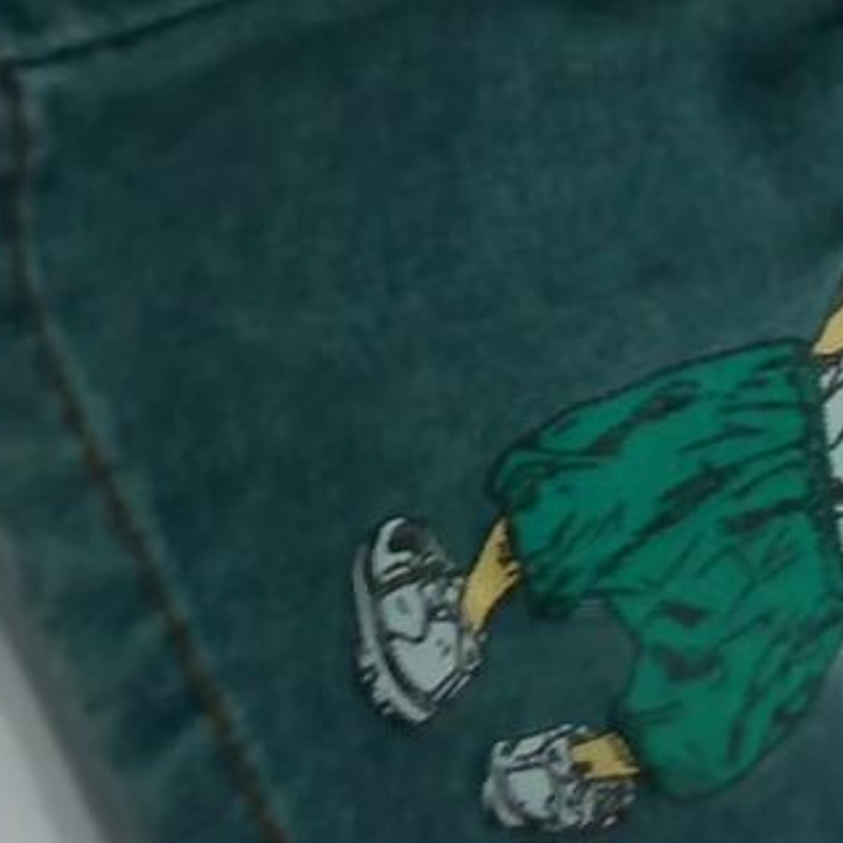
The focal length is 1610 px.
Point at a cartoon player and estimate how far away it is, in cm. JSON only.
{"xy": [762, 495], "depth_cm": 23.9}
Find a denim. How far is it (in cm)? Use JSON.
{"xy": [252, 196], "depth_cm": 20.8}
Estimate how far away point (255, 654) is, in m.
0.193
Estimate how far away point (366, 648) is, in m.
0.201
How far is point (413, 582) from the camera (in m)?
0.206
